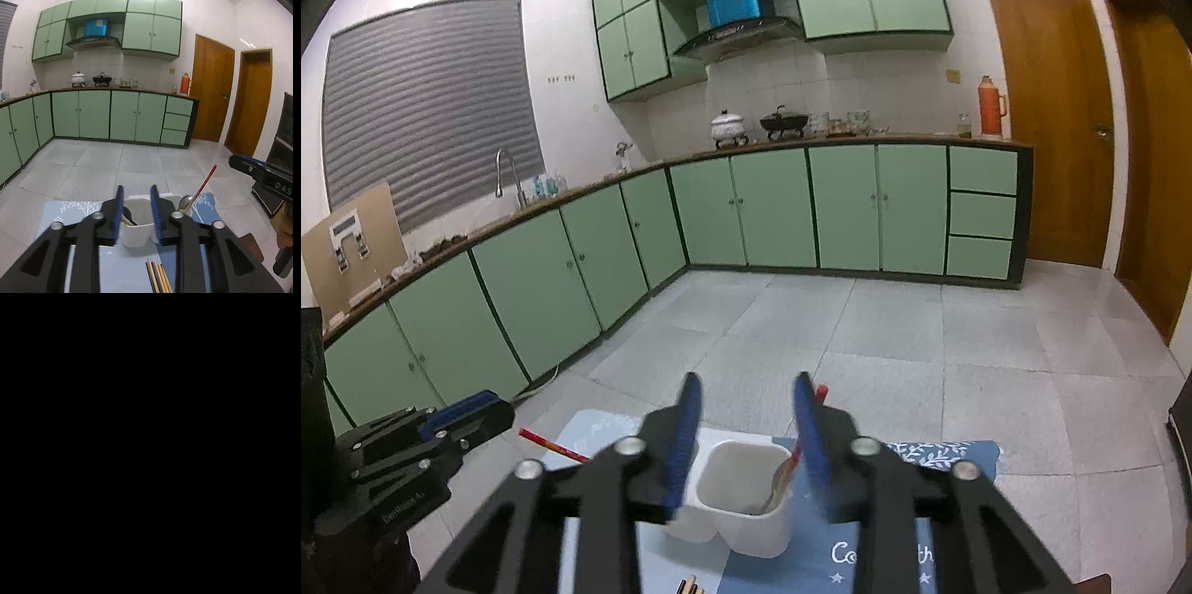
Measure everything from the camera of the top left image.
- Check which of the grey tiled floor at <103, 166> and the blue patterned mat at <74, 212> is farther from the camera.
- the grey tiled floor
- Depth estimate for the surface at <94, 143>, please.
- approx. 189 cm
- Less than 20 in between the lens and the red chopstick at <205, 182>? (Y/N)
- Y
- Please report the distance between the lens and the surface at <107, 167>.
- approx. 143 cm
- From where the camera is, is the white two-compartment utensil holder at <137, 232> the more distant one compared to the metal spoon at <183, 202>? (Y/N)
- N
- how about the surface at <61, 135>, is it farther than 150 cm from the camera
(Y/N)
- Y
